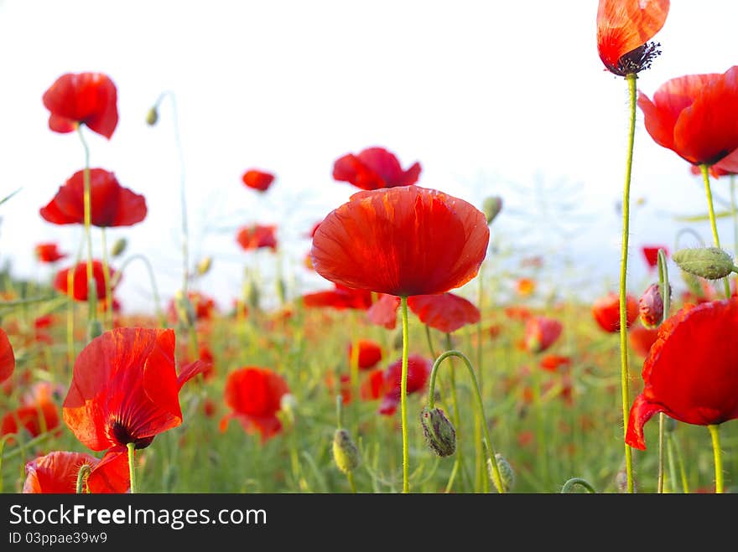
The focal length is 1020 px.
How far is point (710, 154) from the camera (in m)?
0.48
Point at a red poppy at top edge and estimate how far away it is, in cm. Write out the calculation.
Pixel: (401, 241)
Opposite edges: (312, 246), (488, 238)
Size in the image = √((488 − 312)² + (246 − 238)²) = 176 px
Real size ≈ 7.3 cm
Depth = focal length × real size / size in the image = 1020 × 7.3 / 176 = 42.3 cm
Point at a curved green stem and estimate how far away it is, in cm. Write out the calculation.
Pixel: (623, 281)
Opposite edges: (630, 492), (633, 73)
Size in the image = √((633 − 630)² + (492 − 73)²) = 419 px
Real size ≈ 17.9 cm
Depth = focal length × real size / size in the image = 1020 × 17.9 / 419 = 43.6 cm
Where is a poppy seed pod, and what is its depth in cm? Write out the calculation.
Pixel: (438, 431)
Opposite edges: (426, 406), (449, 455)
Size in the image = √((449 − 426)² + (455 − 406)²) = 54 px
Real size ≈ 2.3 cm
Depth = focal length × real size / size in the image = 1020 × 2.3 / 54 = 43.4 cm
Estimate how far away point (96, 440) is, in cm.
43.6
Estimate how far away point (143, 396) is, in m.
0.43
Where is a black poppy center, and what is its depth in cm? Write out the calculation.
Pixel: (637, 59)
Opposite edges: (613, 72), (660, 45)
Size in the image = √((660 − 613)² + (72 − 45)²) = 54 px
Real size ≈ 2.3 cm
Depth = focal length × real size / size in the image = 1020 × 2.3 / 54 = 43.4 cm
